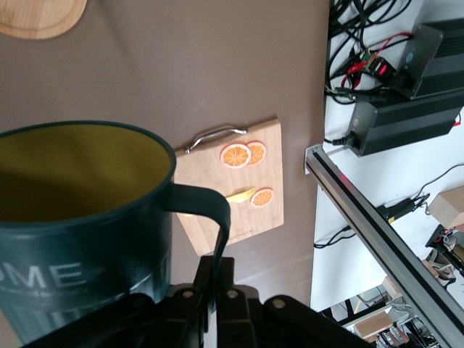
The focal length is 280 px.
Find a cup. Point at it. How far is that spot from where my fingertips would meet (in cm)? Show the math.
Where the fingertips would meet: pixel (216, 283), depth ≈ 16.4 cm
Cup: pixel (89, 193), depth ≈ 15.8 cm
Forward = object depth − fingertip depth = 15.8 − 16.4 = -0.6 cm
Right of the fingertips ≈ -7.1 cm
Down from the fingertips ≈ -5.3 cm
Distance = √(forward² + right² + down²) = √((-0.6)² + (-7.1)² + (-5.3)²) = 8.9 cm
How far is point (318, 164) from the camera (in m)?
0.581
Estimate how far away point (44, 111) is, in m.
0.380
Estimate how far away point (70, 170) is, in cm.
14.7
